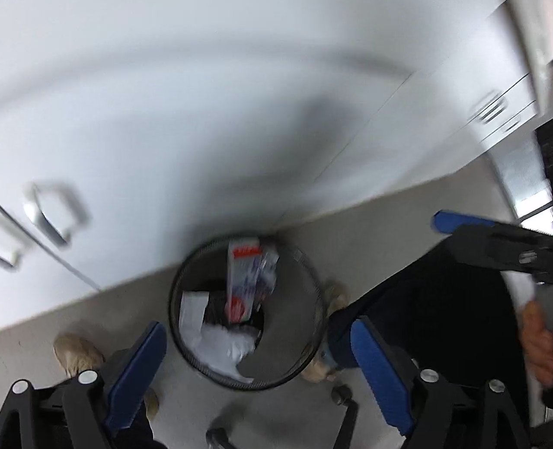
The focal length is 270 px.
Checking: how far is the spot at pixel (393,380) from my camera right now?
Estimated at 7.0 cm.
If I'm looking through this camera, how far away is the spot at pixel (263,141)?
26.7 cm, roughly.
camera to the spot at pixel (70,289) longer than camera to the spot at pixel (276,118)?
yes
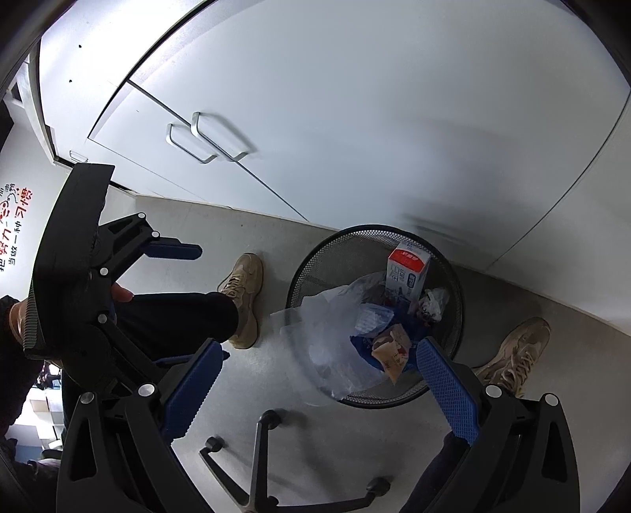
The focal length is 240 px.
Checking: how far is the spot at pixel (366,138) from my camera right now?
Estimated at 19.3 cm.
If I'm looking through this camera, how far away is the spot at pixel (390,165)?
22.1 cm, roughly.
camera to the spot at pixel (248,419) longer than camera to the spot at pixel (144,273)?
no
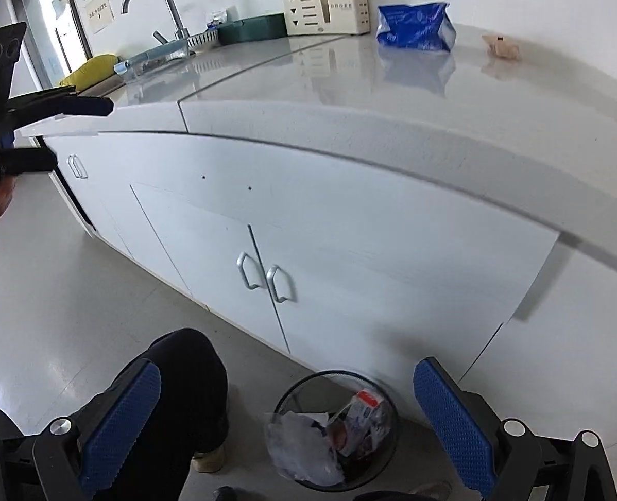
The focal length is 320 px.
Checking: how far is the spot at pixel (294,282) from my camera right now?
Estimated at 55.7 cm.
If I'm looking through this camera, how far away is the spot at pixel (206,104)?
33.4 cm, roughly.
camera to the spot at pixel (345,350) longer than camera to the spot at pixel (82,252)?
no
